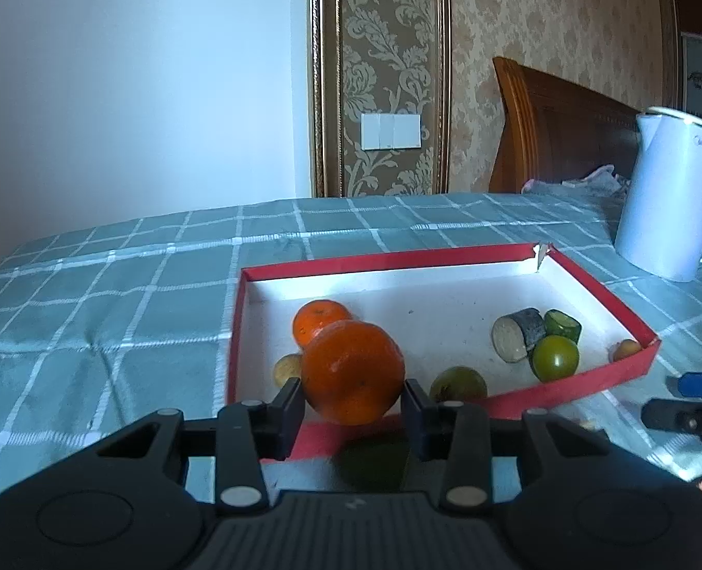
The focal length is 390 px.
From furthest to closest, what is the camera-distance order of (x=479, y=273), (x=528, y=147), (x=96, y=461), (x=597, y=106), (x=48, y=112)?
1. (x=597, y=106)
2. (x=528, y=147)
3. (x=48, y=112)
4. (x=479, y=273)
5. (x=96, y=461)

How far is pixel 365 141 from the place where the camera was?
2.843 feet

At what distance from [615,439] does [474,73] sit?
110.8cm

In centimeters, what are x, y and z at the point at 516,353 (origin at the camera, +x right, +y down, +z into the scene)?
(11.9, 4.9, 25.7)

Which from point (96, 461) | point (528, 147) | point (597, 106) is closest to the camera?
point (96, 461)

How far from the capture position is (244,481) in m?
0.064

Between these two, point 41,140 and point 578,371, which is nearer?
point 578,371

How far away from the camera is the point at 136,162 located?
724 mm

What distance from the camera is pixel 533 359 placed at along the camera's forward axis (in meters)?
0.244

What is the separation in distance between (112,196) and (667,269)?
3.398 feet

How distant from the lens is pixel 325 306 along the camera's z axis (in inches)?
10.62

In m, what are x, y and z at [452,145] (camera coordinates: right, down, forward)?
(0.300, -0.415, 1.062)

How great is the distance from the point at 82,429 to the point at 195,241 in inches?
12.54

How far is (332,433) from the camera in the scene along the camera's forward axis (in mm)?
181

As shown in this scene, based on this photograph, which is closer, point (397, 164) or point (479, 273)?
point (479, 273)

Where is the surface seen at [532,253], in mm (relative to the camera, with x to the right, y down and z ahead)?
(197, -35, 385)

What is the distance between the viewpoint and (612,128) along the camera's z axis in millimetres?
1341

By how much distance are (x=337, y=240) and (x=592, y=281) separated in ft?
0.989

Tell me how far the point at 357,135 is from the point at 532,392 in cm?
77.5

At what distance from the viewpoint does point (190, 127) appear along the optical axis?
75.0 centimetres

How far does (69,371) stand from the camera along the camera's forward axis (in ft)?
0.807

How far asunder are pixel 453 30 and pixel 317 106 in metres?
0.516

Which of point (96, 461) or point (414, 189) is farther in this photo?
point (414, 189)
